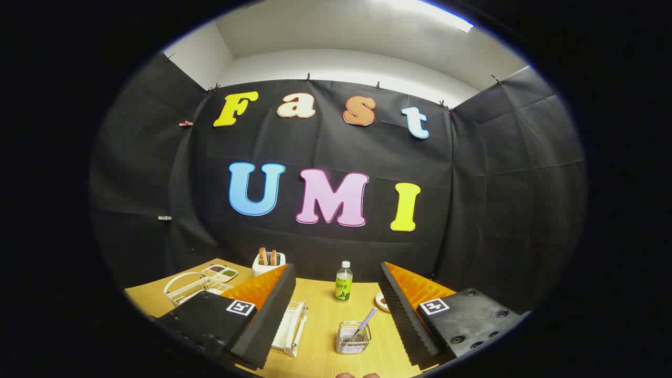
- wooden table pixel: <325, 315>
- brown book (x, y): Not visible.
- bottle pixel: <343, 282>
